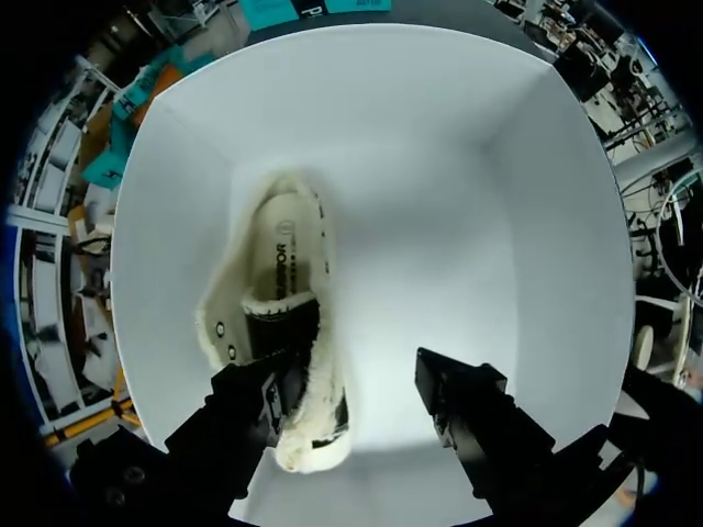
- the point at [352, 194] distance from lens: 8 in
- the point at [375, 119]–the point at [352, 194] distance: 3 in
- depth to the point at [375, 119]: 7 in
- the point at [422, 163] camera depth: 8 in
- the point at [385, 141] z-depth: 8 in
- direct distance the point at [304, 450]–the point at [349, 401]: 3 in
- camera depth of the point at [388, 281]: 8 in
